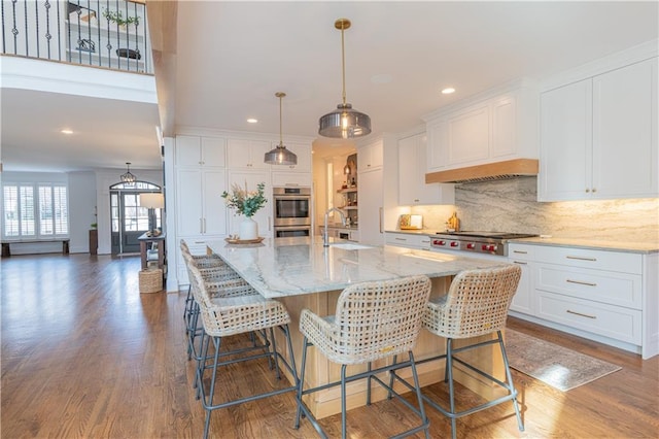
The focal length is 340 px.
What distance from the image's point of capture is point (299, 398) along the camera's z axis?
181cm

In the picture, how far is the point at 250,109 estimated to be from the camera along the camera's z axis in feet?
13.7

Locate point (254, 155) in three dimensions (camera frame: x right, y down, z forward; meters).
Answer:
(-1.20, -1.04, 5.44)

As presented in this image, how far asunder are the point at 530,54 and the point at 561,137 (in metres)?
0.96

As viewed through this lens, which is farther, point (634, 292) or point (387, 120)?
point (387, 120)

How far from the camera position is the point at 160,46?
2.21 metres

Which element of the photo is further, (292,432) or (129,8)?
(129,8)

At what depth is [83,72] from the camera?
3.55m

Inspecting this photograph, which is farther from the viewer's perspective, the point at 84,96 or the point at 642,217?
the point at 84,96

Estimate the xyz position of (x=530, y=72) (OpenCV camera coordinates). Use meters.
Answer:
(1.92, -1.40, 3.22)

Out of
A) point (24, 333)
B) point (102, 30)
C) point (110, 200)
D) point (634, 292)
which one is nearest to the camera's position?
point (634, 292)

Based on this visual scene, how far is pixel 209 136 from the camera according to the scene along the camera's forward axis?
514cm

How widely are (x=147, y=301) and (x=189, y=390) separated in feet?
9.14

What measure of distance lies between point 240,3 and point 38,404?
9.10ft

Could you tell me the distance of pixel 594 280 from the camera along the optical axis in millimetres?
2857

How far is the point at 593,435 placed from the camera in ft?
5.67

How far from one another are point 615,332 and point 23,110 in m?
6.55

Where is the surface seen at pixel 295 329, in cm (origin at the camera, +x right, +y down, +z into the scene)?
(-23, 73, 224)

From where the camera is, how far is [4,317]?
152 inches

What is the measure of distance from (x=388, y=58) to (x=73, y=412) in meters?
3.30

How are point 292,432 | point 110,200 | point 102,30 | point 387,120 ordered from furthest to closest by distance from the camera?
1. point 110,200
2. point 102,30
3. point 387,120
4. point 292,432

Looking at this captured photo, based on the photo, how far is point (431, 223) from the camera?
17.6ft

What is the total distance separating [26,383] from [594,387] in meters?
3.80
